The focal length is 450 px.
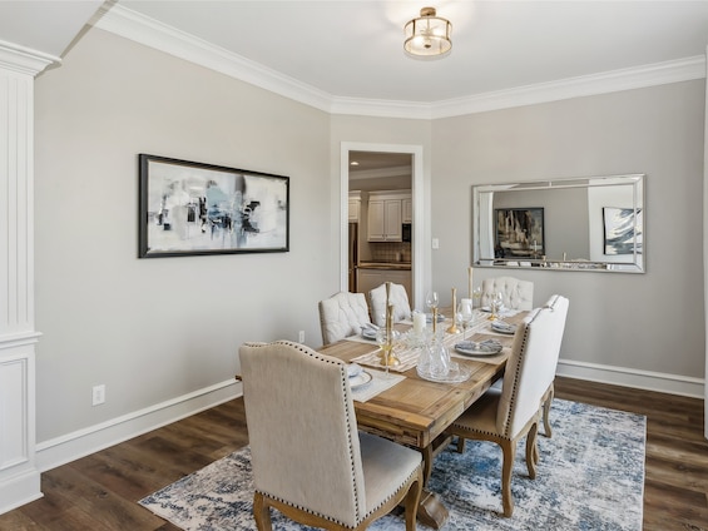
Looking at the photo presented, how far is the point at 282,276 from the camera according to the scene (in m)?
4.22

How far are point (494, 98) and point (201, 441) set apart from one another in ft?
13.2

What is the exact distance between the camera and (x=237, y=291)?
149 inches

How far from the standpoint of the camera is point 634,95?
3.83 m

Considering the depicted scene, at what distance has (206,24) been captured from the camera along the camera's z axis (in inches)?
122

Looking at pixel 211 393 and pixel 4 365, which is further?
pixel 211 393

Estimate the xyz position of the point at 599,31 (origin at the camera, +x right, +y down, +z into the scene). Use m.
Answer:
(1.76, -1.67, 3.14)

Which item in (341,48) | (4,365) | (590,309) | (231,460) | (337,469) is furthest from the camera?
(590,309)

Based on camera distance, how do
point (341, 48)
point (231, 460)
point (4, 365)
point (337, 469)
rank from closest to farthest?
1. point (337, 469)
2. point (4, 365)
3. point (231, 460)
4. point (341, 48)

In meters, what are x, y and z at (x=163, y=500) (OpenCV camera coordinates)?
(-0.96, 1.18, 2.29)

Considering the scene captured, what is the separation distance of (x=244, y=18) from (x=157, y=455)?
9.41 feet

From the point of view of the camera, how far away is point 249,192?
3806 mm

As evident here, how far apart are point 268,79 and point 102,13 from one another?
55.7 inches

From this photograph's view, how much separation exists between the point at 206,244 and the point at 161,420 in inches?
51.2

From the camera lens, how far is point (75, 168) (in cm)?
275

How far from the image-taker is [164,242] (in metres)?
3.19

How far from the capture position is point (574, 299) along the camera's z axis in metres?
4.16

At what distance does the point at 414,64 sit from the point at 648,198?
234 cm

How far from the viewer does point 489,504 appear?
219 centimetres

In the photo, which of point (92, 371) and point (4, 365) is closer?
point (4, 365)

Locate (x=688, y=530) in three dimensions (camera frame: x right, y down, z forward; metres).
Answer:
(1.51, 1.20, 1.97)

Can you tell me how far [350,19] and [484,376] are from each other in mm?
2461

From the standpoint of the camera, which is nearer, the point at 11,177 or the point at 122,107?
the point at 11,177
